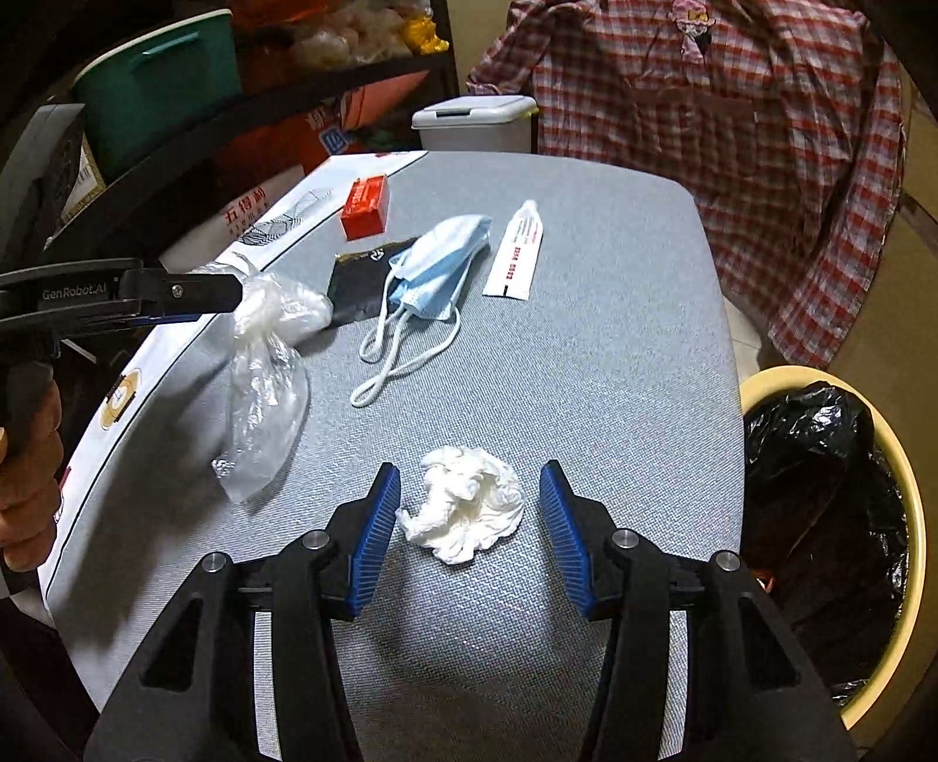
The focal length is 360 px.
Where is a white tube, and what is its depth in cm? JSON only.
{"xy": [516, 251], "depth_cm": 23.8}
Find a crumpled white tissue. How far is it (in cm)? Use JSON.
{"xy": [465, 510], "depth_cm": 12.8}
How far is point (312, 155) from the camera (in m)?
0.47
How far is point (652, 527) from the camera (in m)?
0.12
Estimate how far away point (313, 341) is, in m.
0.21
